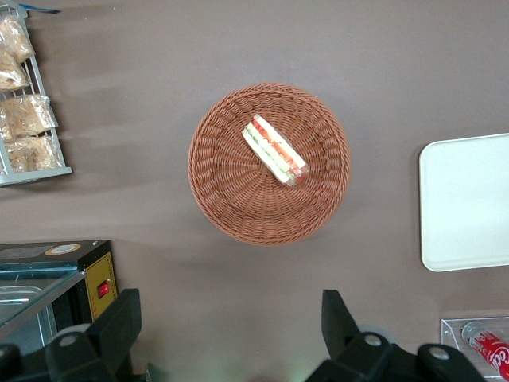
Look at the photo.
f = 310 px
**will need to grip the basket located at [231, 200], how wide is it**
29.3 centimetres

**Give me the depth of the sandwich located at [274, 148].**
Its depth is about 50.9 centimetres.

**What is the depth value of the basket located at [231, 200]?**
It's roughly 61.4 centimetres from the lens.

